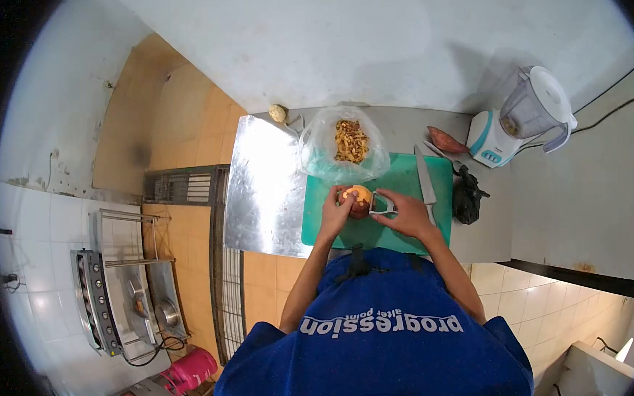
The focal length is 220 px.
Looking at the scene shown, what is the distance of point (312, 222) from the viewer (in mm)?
672

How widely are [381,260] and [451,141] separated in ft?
1.430

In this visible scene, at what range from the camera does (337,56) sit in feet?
1.516

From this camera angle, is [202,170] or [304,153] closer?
[304,153]

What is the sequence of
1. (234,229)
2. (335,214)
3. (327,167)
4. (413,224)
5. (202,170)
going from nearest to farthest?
(413,224)
(335,214)
(327,167)
(234,229)
(202,170)

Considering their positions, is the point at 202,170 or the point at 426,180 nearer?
the point at 426,180

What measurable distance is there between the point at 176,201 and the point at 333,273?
83.03 inches

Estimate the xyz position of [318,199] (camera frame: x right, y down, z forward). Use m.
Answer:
(0.005, 0.004, 0.678)

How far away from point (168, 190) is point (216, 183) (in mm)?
856

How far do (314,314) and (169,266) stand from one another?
6.553 feet

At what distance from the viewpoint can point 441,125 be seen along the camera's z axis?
26.19 inches

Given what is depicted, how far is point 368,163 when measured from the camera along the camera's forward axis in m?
0.644

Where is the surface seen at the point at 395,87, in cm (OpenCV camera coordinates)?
(22.1, -32.4, 56.3)

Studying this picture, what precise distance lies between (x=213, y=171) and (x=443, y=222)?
178.5 centimetres

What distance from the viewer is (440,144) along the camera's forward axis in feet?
1.929

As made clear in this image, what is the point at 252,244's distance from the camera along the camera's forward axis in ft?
2.368

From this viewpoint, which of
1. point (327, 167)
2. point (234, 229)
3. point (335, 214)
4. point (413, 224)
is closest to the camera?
point (413, 224)

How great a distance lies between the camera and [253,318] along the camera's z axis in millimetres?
1461

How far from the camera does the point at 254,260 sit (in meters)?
1.556

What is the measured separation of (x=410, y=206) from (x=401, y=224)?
52 mm

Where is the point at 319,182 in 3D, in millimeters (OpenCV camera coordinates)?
(9, -49, 692)

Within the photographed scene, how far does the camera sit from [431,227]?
474mm

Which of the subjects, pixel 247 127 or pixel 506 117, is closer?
pixel 506 117
